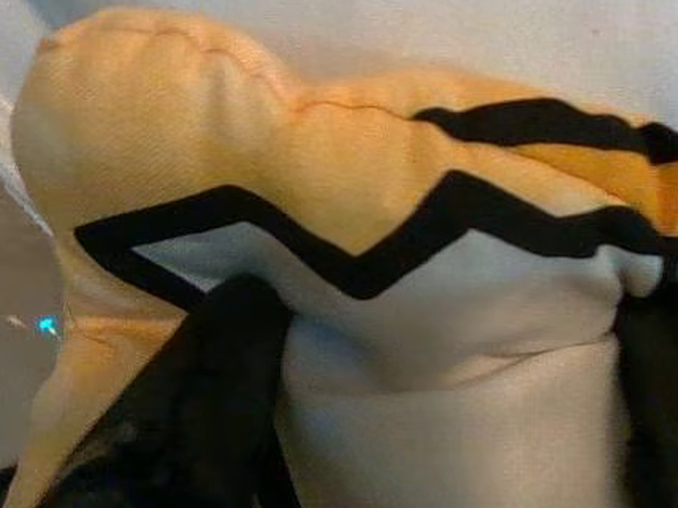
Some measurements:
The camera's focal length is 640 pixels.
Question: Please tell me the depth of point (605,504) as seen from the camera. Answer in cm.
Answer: 7.9

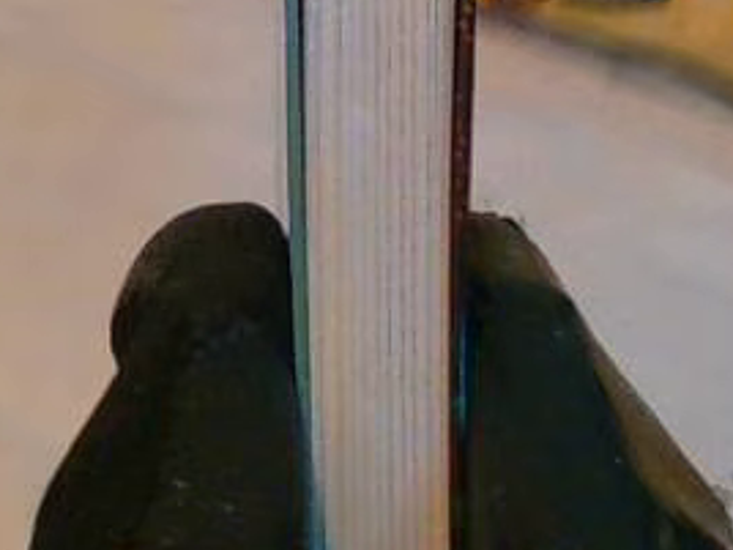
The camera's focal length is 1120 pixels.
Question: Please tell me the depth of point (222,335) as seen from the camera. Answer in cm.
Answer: 7.6

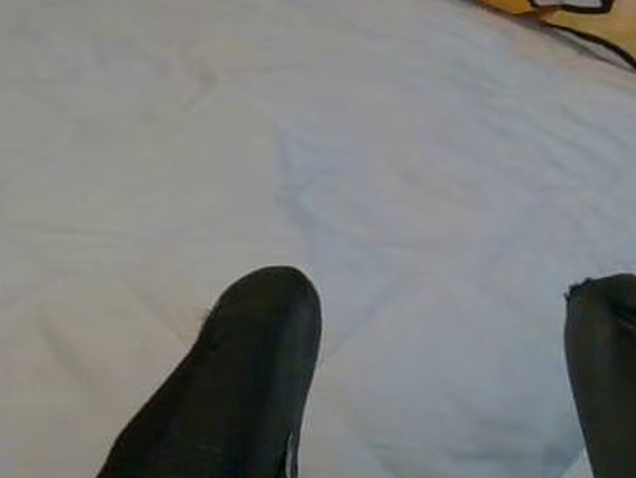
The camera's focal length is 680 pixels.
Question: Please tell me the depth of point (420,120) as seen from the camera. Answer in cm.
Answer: 46.5

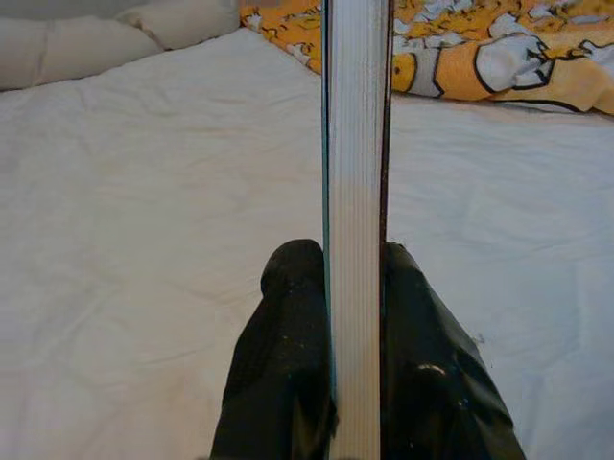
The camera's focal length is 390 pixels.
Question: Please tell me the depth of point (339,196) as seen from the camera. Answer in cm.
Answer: 7.0

